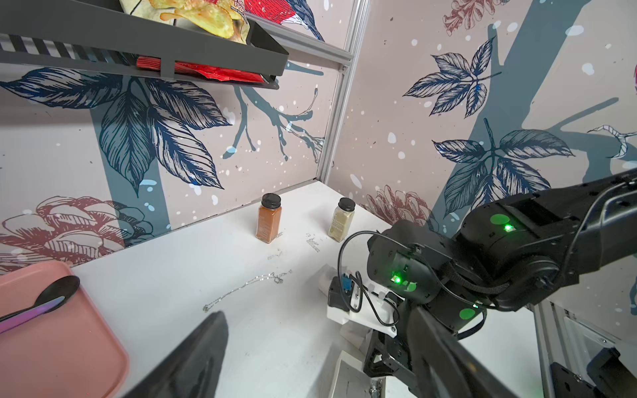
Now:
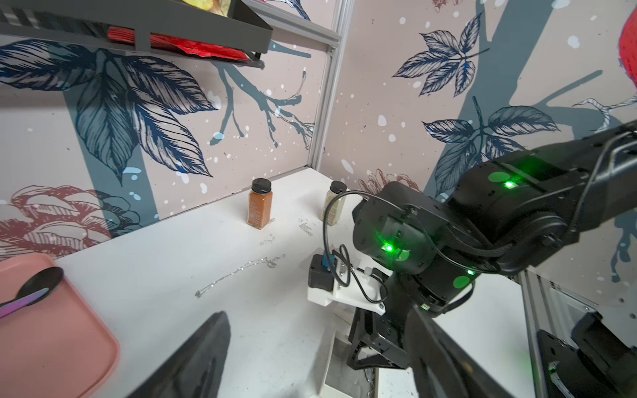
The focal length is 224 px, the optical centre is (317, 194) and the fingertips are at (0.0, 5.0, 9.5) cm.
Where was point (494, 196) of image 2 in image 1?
[494, 237]
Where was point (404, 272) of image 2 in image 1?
[414, 301]
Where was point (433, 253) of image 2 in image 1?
[438, 286]
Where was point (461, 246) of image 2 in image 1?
[462, 282]
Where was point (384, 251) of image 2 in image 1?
[394, 282]
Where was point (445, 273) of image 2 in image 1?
[452, 304]
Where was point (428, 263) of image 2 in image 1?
[434, 295]
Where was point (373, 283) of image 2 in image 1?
[387, 306]
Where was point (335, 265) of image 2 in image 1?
[352, 287]
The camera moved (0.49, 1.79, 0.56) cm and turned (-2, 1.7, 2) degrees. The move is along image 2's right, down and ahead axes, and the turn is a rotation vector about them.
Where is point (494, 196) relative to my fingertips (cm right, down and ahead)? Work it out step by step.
Same point in image 1: (494, 237)
Lens distortion: small, but non-square pixels can throw off triangulation
Depth by eye ≈ 19.4 cm
Right of the camera = (x − centre x) × depth / focal length = (494 − 317) × 19.4 / 224 = 15.3 cm
Down from the camera = (y − centre y) × depth / focal length = (196 − 194) × 19.4 / 224 = 0.2 cm
From the fingertips = (right, down, depth) − fingertips = (15.3, 0.2, 19.4) − (0.0, 5.0, 9.5) = (15.3, -4.8, 9.9) cm
Would closing now pinch that exact spot? no
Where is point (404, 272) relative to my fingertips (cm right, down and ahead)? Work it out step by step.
Same point in image 1: (414, 301)
Lens distortion: small, but non-square pixels can throw off triangulation
Depth by eye ≈ 21.5 cm
Right of the camera ≈ 8.4 cm
Down from the camera ≈ 7.0 cm
From the fingertips = (right, down, depth) − fingertips = (8.4, 7.0, 21.5) − (0.0, 5.0, 9.5) = (8.4, 2.0, 12.0) cm
Would closing now pinch that exact spot? no
